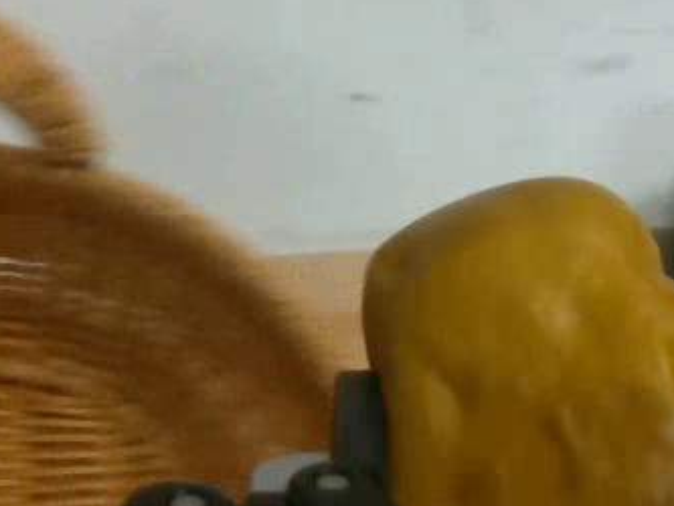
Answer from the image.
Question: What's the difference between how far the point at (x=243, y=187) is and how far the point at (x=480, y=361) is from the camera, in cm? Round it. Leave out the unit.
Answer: 25

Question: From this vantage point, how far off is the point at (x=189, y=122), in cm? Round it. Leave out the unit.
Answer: 41

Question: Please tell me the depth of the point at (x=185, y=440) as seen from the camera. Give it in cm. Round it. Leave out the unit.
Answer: 36

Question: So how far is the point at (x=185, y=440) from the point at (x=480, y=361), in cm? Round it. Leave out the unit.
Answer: 21

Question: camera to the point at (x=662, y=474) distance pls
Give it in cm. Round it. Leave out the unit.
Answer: 15

